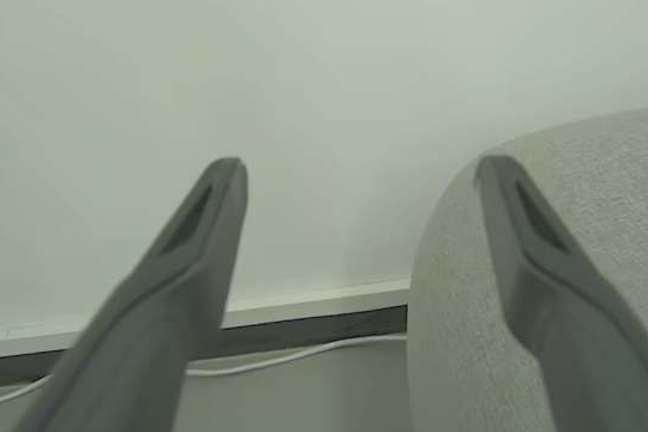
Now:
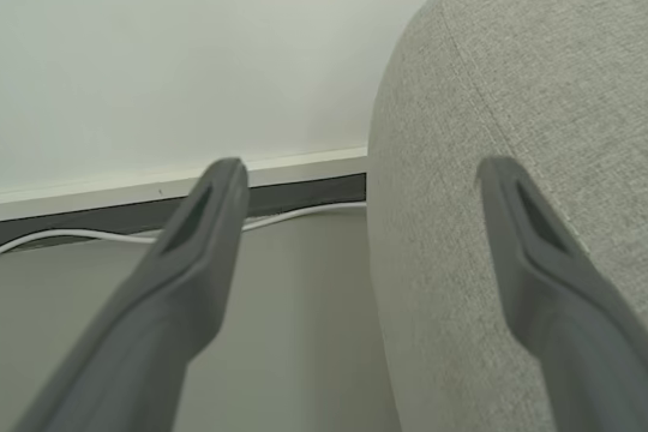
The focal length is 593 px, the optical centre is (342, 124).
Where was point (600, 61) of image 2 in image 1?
[623, 254]
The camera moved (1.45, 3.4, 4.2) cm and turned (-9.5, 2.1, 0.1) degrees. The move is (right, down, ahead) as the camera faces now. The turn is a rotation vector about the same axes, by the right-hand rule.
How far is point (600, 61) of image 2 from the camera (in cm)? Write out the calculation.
Same point in image 1: (623, 254)
Lens distortion: small
Corrected for the turn = (623, 254) rotated by (9.5, -2.1, -0.1) degrees = (591, 152)
Disparity in y = 152 − 61 = 91 px
Pixels from centre = 152 − 124 = 28 px
Depth = (focal length × move down − pixels from centre × move ahead) / disparity = (593 × 3.4 − 28 × 4.2) / 91 = (2016.2 − 117.6) / 91 = 1898.6 / 91 = 20.9 cm
